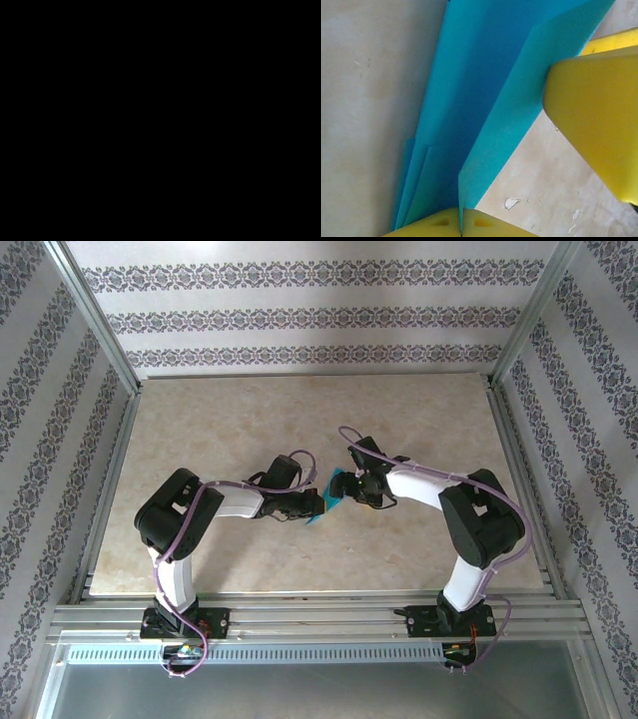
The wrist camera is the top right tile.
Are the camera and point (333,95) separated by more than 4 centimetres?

Yes.

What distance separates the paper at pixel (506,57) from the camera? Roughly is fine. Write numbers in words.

Nine centimetres.

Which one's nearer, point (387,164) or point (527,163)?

Point (387,164).

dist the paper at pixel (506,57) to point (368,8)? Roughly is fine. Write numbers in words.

Four centimetres.

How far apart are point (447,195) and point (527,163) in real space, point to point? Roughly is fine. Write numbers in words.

Five centimetres.

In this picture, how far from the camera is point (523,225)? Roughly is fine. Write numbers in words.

Thirteen centimetres.

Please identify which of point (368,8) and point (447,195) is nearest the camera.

Point (368,8).

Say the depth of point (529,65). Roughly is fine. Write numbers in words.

Nine centimetres.

